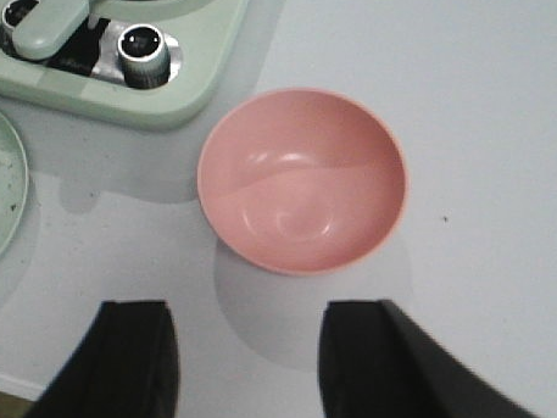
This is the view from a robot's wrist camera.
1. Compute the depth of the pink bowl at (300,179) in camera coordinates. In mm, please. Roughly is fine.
Approx. 427 millimetres
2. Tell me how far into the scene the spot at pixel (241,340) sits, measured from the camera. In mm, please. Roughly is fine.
Approx. 400 millimetres
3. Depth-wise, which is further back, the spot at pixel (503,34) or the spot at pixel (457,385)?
The spot at pixel (503,34)
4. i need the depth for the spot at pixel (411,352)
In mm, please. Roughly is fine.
Approx. 95 millimetres
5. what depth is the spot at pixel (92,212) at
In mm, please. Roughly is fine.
Approx. 428 millimetres
